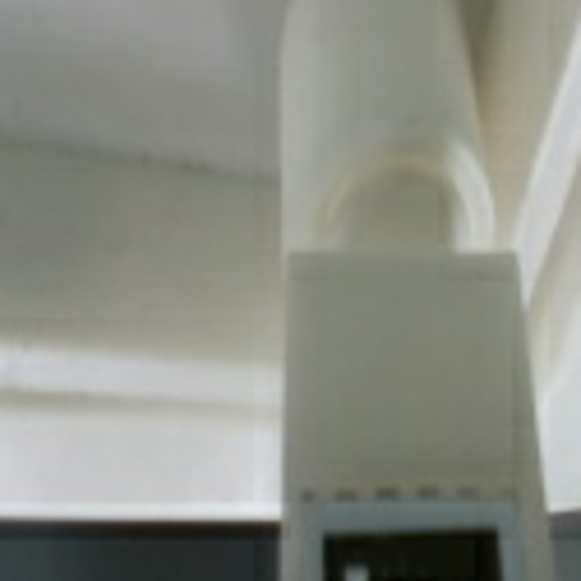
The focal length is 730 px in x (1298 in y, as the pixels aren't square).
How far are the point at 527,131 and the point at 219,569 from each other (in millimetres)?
132

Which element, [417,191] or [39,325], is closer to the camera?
[417,191]

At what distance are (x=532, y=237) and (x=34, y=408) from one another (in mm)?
83

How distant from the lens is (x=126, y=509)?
13.8cm

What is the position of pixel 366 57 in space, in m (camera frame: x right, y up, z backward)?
(0.011, 0.019, -0.106)

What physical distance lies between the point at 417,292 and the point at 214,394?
5.3 cm

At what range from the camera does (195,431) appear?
0.130m

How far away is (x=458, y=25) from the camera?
116mm

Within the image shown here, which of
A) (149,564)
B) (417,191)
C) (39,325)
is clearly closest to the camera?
(417,191)

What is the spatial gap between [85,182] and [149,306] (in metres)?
0.019

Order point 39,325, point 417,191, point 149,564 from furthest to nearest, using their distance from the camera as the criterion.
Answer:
1. point 149,564
2. point 39,325
3. point 417,191

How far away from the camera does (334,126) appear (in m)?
0.104

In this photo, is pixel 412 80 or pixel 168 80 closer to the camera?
pixel 412 80

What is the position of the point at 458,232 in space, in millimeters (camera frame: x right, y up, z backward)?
(22, 4, -94)

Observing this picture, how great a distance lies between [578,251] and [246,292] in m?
0.056

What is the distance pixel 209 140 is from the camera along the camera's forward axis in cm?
13.6

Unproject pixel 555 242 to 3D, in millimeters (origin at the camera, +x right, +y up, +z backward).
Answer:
(42, 4, -112)

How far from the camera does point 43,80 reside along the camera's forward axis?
13.1cm

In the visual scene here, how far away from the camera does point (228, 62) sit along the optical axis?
0.129 meters

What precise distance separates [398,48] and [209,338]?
1.69 inches

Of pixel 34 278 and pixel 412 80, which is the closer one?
pixel 412 80

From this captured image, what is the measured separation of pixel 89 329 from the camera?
0.123m

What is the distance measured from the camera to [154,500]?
137 mm
